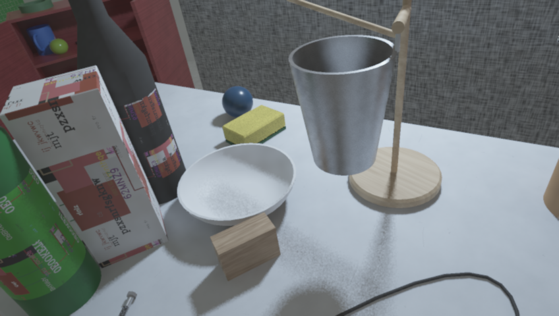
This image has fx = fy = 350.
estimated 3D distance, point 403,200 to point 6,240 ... 39.1 cm
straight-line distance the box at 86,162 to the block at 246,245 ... 17.3 cm
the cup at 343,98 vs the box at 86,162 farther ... The box
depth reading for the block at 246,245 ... 35.6 cm
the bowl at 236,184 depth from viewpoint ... 49.2 cm
